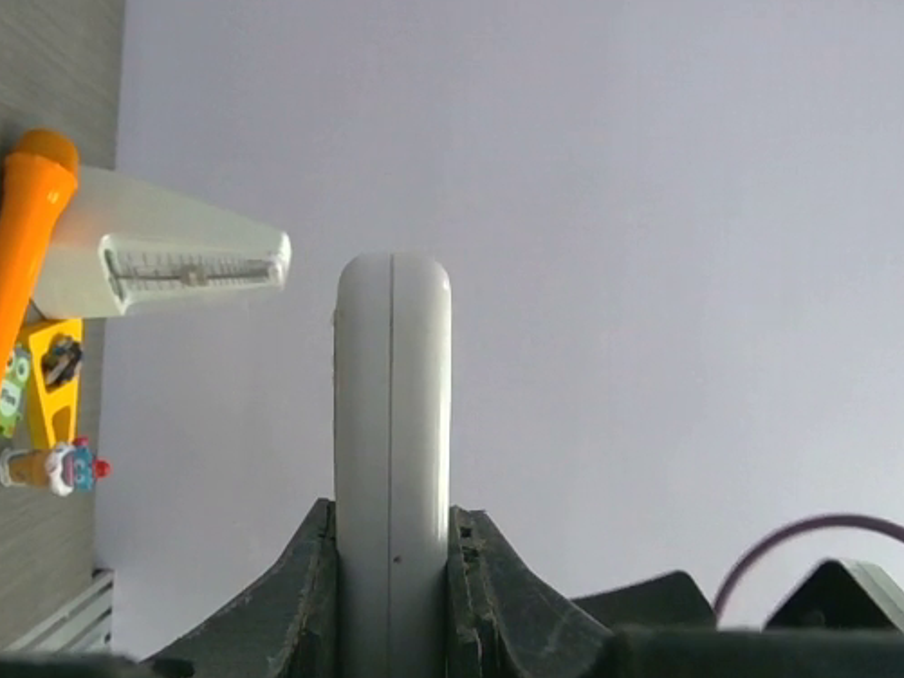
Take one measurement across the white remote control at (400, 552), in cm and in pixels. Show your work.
True span ≈ 1.6 cm
Edge pixels: (338, 552), (448, 552)
Span in the image = 448 - 338 = 110 px
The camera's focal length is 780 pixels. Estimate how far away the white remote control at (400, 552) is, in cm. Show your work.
Distance = focal length × true span / span in the image = 780 × 1.6 / 110 = 11.3 cm
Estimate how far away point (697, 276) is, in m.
0.835
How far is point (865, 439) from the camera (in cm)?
85.3
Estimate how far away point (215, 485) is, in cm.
84.7
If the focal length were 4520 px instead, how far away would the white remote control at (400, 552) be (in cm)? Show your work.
Distance = focal length × true span / span in the image = 4520 × 1.6 / 110 = 65.7 cm
